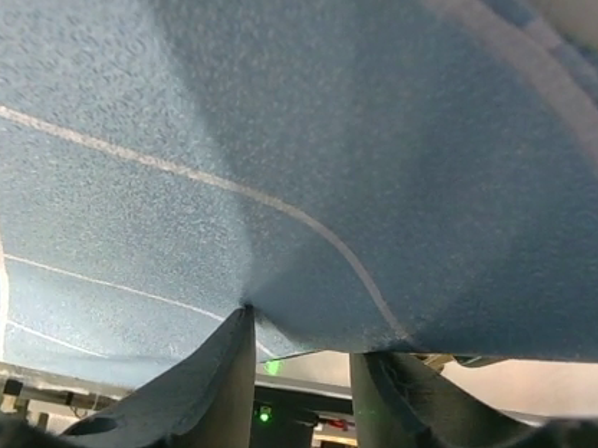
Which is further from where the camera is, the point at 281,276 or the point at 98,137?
the point at 281,276

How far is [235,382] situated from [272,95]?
58 millimetres

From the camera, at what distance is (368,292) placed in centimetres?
10.1

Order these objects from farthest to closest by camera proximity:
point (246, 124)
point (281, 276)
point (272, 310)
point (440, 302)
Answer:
point (272, 310)
point (281, 276)
point (440, 302)
point (246, 124)

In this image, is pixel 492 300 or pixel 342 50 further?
pixel 492 300

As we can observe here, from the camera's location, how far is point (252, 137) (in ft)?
0.225

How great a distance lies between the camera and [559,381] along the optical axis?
19.7 centimetres

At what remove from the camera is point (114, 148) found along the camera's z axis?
0.254 ft

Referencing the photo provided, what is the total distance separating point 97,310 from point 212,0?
0.142 metres

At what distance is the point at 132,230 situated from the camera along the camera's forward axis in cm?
10.7

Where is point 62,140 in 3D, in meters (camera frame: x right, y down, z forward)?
(-0.032, -0.011, 0.078)

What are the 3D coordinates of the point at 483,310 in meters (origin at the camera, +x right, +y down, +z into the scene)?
(0.027, 0.013, 0.082)

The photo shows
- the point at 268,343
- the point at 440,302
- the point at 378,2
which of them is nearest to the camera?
the point at 378,2

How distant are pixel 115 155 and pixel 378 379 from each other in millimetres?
55

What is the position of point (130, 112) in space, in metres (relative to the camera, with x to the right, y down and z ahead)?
(-0.020, -0.013, 0.068)

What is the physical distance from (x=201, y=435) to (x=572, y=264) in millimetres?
50

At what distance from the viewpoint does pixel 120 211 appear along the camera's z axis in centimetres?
9.8

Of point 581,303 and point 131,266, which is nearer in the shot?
point 581,303

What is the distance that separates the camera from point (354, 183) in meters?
0.072

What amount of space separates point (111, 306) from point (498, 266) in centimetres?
12.6

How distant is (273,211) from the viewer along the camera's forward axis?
0.087m

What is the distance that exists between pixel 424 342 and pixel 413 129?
0.058m

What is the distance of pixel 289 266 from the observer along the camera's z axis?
10.6 cm
